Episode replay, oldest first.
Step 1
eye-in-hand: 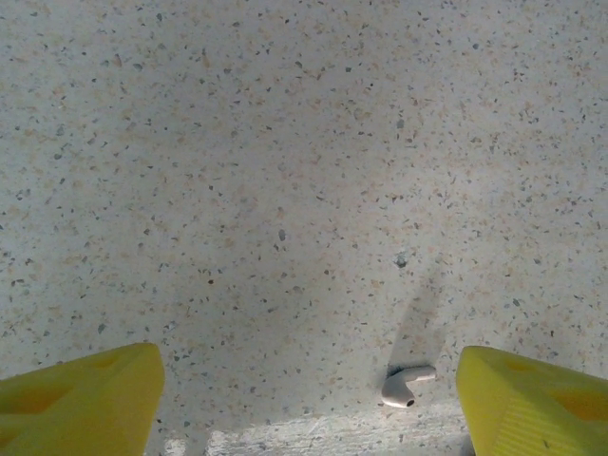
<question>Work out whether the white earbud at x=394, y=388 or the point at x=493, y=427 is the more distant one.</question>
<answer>The white earbud at x=394, y=388</answer>
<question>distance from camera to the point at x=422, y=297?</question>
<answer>Approx. 19.7 centimeters</answer>
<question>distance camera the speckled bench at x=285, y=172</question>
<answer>Approx. 18.6 centimeters</answer>
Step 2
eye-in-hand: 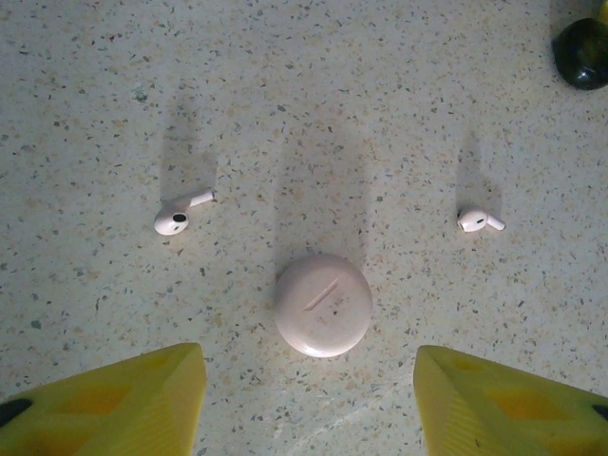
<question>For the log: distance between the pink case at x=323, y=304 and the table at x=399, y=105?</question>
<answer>Approx. 13.0 centimeters</answer>
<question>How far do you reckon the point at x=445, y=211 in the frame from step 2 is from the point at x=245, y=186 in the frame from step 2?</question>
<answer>Approx. 11.9 centimeters</answer>
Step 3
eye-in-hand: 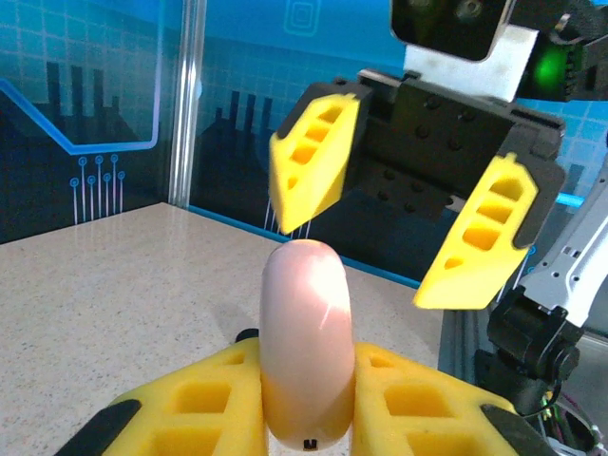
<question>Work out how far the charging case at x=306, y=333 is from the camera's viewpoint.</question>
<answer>Approx. 6.8 centimeters</answer>
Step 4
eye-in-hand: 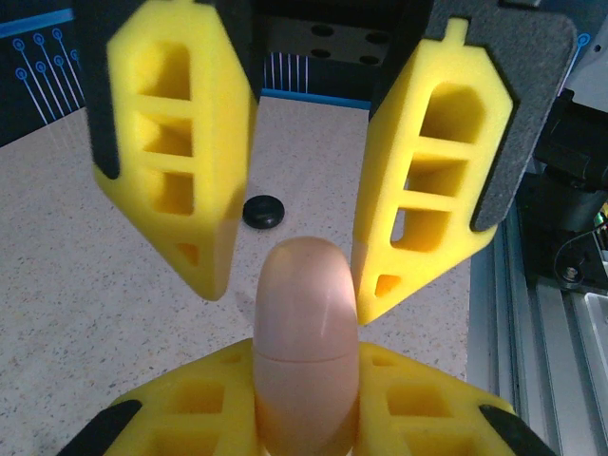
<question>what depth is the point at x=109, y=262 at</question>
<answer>Approx. 38.3 centimeters</answer>
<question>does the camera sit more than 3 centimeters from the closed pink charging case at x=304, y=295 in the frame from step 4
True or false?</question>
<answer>True</answer>
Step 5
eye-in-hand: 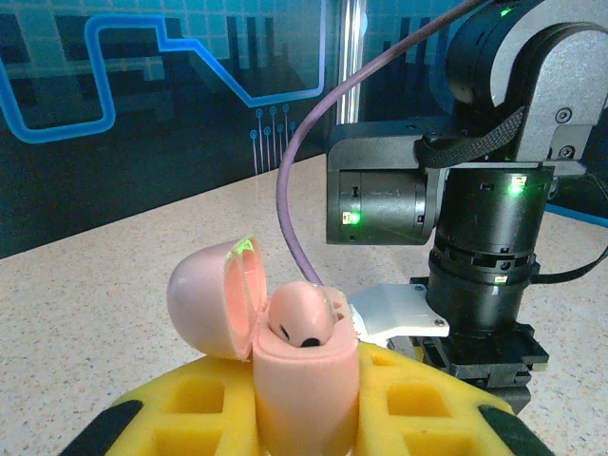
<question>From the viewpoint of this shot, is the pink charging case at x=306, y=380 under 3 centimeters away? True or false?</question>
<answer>False</answer>
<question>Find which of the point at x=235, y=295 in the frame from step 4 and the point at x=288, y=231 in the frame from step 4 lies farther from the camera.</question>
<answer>The point at x=288, y=231 in the frame from step 4</answer>
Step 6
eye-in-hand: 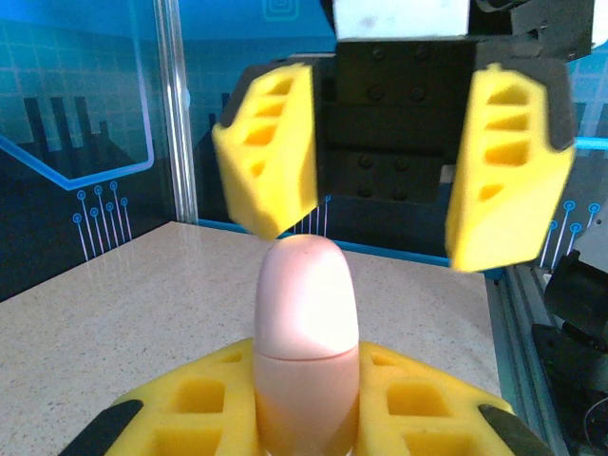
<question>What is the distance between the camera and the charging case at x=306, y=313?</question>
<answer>Approx. 6.4 centimeters</answer>
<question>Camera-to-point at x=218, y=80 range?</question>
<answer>Approx. 79.9 centimeters</answer>
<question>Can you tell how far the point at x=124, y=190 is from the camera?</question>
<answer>Approx. 76.7 centimeters</answer>
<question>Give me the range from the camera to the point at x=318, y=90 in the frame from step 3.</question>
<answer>Approx. 16.8 centimeters</answer>
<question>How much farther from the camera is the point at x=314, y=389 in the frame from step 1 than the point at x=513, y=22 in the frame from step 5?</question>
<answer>3.4 centimeters</answer>
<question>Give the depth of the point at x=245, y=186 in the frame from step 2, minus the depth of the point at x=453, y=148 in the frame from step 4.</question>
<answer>12.3 centimeters</answer>
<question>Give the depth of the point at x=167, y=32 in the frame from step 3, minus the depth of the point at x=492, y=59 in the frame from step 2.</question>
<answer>55.7 centimeters</answer>
